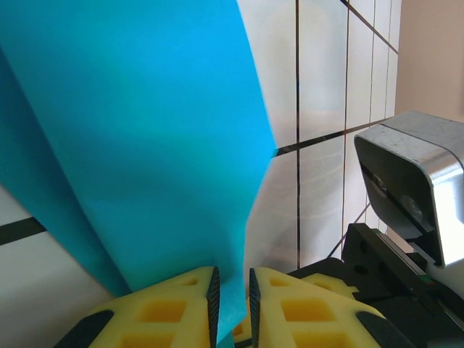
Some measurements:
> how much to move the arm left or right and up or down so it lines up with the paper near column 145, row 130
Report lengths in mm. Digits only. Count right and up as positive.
[-22, +51]
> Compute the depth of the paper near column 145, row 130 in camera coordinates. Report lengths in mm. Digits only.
69
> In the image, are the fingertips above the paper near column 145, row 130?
no
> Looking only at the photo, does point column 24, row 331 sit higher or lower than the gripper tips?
lower
